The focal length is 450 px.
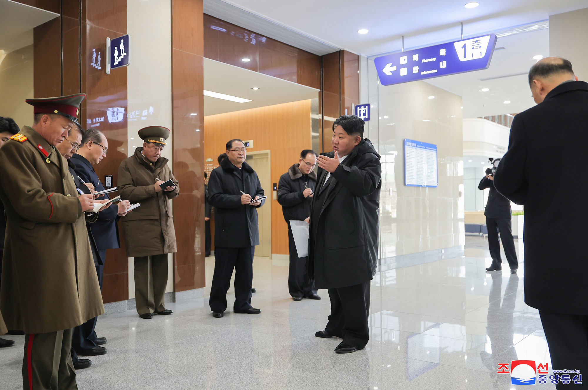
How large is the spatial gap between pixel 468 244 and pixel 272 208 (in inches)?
256

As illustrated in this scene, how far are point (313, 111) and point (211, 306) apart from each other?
4.78m

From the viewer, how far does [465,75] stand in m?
8.78

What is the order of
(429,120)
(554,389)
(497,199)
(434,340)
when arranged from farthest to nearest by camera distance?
(429,120) > (497,199) > (434,340) > (554,389)

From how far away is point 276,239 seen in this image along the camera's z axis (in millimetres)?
9328

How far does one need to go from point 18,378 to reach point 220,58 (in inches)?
185

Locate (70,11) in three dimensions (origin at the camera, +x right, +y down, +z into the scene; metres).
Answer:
(-2.24, -1.84, 4.54)

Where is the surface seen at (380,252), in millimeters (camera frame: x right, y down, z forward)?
(1515, 1010, 7902)

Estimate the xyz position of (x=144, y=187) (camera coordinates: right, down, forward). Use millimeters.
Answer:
(-1415, -75, 4289)

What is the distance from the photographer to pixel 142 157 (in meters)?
4.43

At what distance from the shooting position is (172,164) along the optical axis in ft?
16.8

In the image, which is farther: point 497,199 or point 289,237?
point 497,199

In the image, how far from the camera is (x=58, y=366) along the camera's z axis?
2215 millimetres

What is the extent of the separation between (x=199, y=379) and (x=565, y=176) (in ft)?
7.12

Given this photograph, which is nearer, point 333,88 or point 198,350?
point 198,350

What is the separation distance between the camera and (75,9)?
14.7 ft

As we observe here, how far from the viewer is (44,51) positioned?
4785 millimetres

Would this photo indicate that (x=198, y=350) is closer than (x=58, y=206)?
No

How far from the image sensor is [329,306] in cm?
470

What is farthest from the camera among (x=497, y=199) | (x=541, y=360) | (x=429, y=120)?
(x=429, y=120)

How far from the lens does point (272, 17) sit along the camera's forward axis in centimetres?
627

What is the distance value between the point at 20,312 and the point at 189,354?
1.32m

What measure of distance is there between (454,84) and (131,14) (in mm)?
6948
